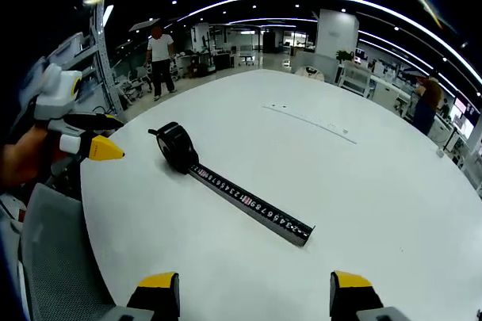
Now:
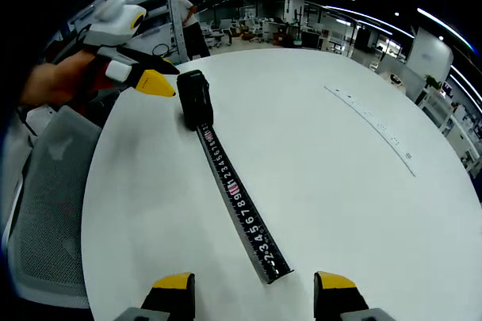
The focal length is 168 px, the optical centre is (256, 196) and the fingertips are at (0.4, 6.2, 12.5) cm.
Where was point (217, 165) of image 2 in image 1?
[224, 190]
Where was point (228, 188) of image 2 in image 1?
[243, 201]
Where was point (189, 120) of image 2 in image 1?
[179, 166]
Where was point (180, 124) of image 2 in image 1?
[169, 171]
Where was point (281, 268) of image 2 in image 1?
[305, 231]
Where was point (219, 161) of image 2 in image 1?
[224, 187]
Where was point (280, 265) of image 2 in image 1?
[304, 229]
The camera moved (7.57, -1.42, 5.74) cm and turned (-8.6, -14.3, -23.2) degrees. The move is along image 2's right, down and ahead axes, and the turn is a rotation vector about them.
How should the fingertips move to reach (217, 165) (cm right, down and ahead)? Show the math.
Match in image 1: (224, 190)
Lens distortion: small
Corrected for the turn = (224, 190) rotated by (8.6, 14.3, 23.2) degrees = (275, 161)
Disparity in x = 275 - 217 = 58 px
Pixels from centre = 275 - 256 = 19 px
Depth = (focal length * move right - pixels from centre * move ahead) / disparity = (168 * 7.57 - 19 * 5.74) / 58 = (1271.76 - 109.06) / 58 = 1162.7 / 58 = 20.0 cm
Right of the camera ≈ -4.8 cm
Down from the camera ≈ -3.8 cm
Offset = (right, down, depth) - fingertips = (-4.8, -3.8, 20.0) - (0.4, 6.2, 12.5) = (-5.2, -10.0, 7.5) cm
Between the fingers? no
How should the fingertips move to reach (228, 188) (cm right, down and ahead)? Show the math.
Match in image 1: (243, 201)
Lens distortion: small
Corrected for the turn = (243, 201) rotated by (8.6, 14.3, 23.2) degrees = (288, 179)
Disparity in x = 288 - 228 = 60 px
Pixels from centre = 288 - 256 = 32 px
Depth = (focal length * move right - pixels from centre * move ahead) / disparity = (168 * 7.57 - 32 * 5.74) / 60 = (1271.76 - 183.68) / 60 = 1088.08 / 60 = 18.1 cm
Right of the camera = (x - centre x) * depth / focal length = (228 - 256) * 18.1 / 168 = -3.0 cm
Down from the camera = (y - centre y) * depth / focal length = (188 - 196) * 18.1 / 168 = -0.9 cm
Offset = (right, down, depth) - fingertips = (-3.0, -0.9, 18.1) - (0.4, 6.2, 12.5) = (-3.4, -7.1, 5.6) cm
Between the fingers? no
